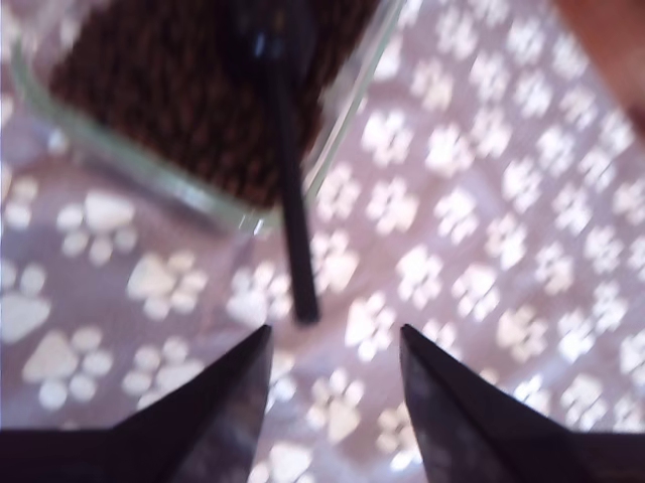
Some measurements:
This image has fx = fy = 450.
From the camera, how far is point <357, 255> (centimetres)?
The camera is 25.7 centimetres from point <357, 255>.

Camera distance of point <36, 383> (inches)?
Approximately 7.4 inches.

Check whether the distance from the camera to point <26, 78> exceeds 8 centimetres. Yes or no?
yes

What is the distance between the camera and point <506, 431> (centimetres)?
Estimated at 7.7 centimetres.

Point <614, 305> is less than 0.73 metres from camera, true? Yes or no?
yes

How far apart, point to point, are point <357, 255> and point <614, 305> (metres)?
Around 0.199 metres.

